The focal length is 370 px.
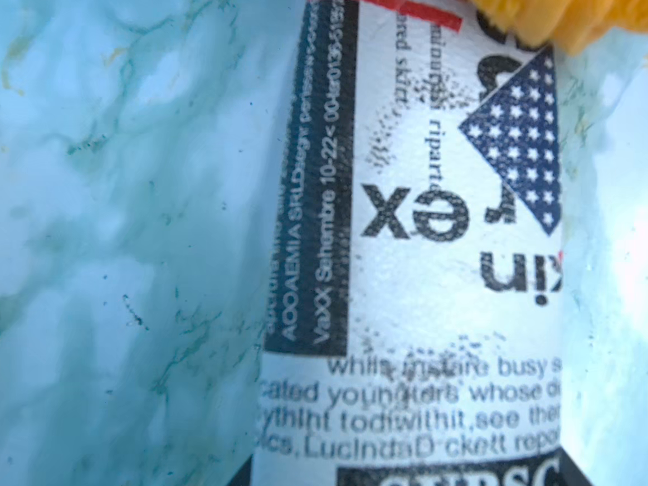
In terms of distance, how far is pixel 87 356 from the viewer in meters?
0.150

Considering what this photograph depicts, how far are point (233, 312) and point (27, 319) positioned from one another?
7.6 centimetres

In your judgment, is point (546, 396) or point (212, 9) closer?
point (546, 396)

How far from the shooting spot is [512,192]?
6.8 cm

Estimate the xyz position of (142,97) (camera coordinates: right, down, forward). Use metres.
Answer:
(-0.065, -0.052, 0.158)

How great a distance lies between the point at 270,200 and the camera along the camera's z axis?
13.8 centimetres

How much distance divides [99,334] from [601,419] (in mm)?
167

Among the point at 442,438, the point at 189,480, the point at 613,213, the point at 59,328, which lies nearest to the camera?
the point at 442,438

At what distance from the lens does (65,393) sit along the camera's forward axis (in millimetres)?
150

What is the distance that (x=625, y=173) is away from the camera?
10.4cm

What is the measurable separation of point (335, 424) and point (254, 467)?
22 millimetres

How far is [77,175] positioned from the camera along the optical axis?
161 millimetres

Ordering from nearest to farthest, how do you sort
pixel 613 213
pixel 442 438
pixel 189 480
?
pixel 442 438 < pixel 613 213 < pixel 189 480

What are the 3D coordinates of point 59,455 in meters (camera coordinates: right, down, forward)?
(-0.085, 0.066, 0.148)

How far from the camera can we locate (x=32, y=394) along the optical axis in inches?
6.05

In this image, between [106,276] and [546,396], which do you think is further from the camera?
[106,276]

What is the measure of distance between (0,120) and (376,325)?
0.590ft

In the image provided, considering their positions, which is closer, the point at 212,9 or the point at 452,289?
the point at 452,289

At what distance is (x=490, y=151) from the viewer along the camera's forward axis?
0.227ft

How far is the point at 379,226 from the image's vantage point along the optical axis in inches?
2.68

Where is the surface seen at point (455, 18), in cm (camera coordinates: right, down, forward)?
(2.8, -4.5, 7.5)

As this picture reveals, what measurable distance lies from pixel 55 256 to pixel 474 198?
153mm
